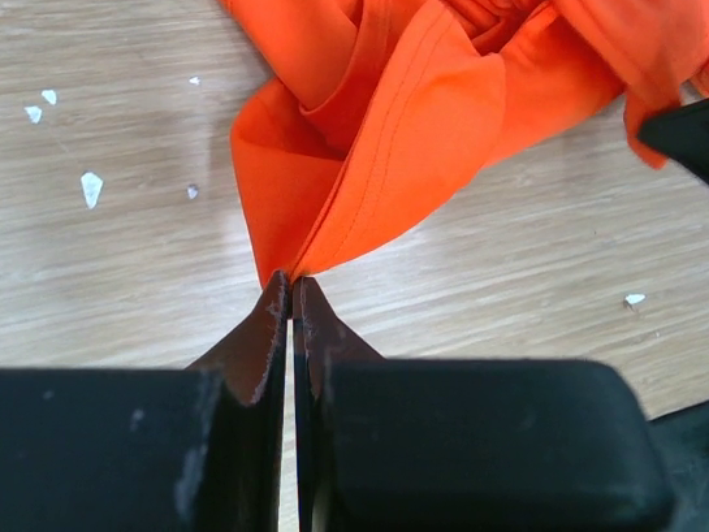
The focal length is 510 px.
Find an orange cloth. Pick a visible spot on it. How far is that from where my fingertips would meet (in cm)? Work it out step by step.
Where the fingertips would meet: pixel (294, 285), depth ≈ 14.9 cm
Orange cloth: pixel (436, 40), depth ≈ 17.0 cm
Ahead = object depth − fingertip depth = 17.0 − 14.9 = 2.1 cm
Right of the fingertips ≈ 4.7 cm
Down from the fingertips ≈ -7.9 cm
Distance = √(ahead² + right² + down²) = √(2.1² + 4.7² + (-7.9)²) = 9.4 cm
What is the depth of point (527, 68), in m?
0.252
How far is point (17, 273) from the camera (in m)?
0.235
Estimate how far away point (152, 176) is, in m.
0.246
